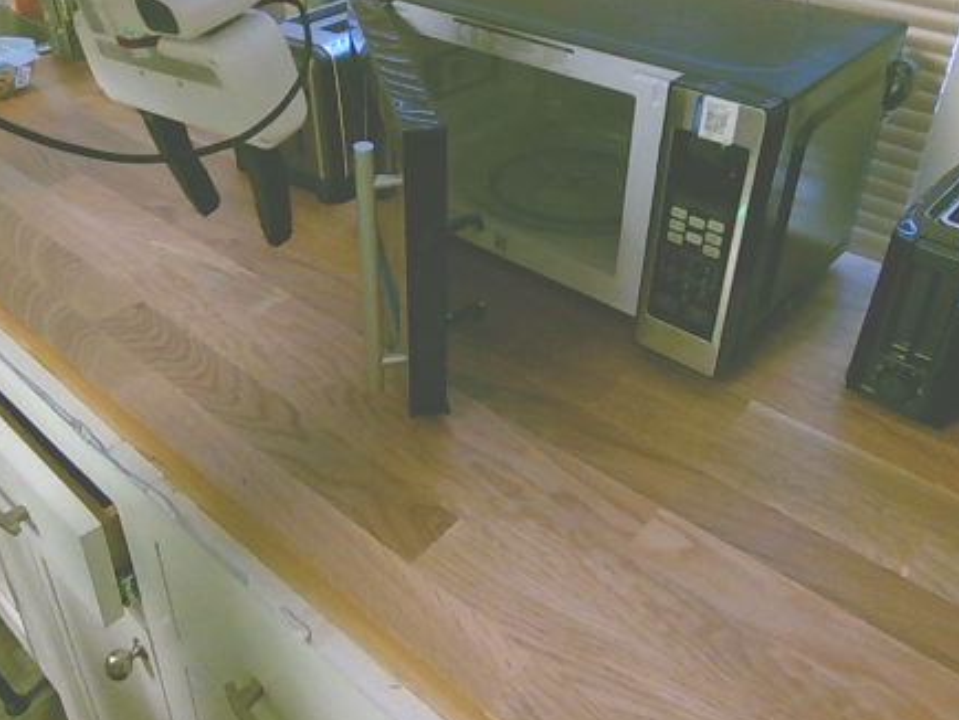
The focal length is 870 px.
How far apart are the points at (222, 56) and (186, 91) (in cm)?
7.6
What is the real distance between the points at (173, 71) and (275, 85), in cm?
8.4
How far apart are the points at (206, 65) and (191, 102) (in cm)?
4.4
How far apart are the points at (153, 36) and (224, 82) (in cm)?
5.7
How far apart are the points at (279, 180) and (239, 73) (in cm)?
11.1
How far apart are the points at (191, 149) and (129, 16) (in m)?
0.154
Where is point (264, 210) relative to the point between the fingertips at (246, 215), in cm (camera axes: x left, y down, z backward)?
-2.3, -0.2, 4.9
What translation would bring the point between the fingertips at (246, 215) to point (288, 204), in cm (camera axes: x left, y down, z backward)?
-3.8, -0.7, 3.9
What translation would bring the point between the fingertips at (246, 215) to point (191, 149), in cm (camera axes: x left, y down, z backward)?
4.0, -4.9, 0.5
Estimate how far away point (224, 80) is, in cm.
52.3
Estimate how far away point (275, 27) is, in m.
0.516
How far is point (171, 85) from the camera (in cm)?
57.0
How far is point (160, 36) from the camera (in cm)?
51.9
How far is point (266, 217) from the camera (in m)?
0.610
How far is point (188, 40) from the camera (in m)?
0.504
